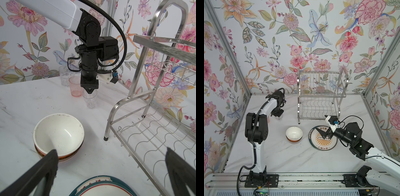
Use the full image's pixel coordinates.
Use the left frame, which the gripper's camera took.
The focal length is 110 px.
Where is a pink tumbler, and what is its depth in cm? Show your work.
Pixel: (75, 87)
Endpoints: (74, 76), (78, 96)
Size in pixels = √((78 − 74)² + (96 − 76)²) = 20 px
Physical size ≈ 10.2 cm
Distance from the camera = focal length × physical size / size in pixels = 110 × 10.2 / 20 = 56.1 cm
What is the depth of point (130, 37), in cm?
68.9
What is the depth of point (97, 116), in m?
0.484
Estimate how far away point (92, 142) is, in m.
0.382
